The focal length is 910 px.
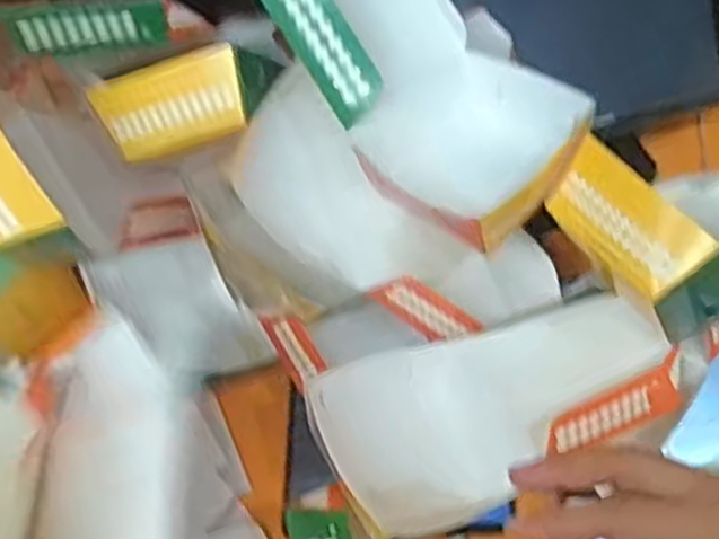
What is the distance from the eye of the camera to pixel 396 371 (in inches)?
23.09

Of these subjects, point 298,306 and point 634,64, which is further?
point 634,64

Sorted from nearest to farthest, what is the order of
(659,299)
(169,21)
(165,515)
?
1. (659,299)
2. (165,515)
3. (169,21)

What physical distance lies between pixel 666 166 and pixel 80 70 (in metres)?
0.458

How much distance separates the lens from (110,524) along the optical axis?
1.854 ft

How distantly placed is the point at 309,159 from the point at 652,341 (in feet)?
0.823

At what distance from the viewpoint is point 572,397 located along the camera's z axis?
580 mm

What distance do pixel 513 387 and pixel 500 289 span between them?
0.076m

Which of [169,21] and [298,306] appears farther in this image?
[169,21]

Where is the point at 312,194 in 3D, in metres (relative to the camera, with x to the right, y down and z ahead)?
(-0.028, -0.046, 0.611)

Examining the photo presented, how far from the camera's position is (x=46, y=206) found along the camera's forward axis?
21.63 inches

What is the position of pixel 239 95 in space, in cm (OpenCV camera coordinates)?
(-7.4, -10.9, 62.5)

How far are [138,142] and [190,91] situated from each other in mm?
50

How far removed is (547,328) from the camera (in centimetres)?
59.3

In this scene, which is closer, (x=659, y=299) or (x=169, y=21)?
(x=659, y=299)

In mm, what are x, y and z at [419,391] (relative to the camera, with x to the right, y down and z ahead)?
(39, 80, 586)

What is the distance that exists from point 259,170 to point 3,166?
0.142 m

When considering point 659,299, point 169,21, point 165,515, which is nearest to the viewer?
point 659,299

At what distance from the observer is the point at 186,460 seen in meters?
0.617

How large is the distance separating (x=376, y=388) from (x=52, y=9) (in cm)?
32.9

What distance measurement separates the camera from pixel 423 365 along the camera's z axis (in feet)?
1.932

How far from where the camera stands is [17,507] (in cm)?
51.6

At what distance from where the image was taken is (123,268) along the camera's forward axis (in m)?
0.661
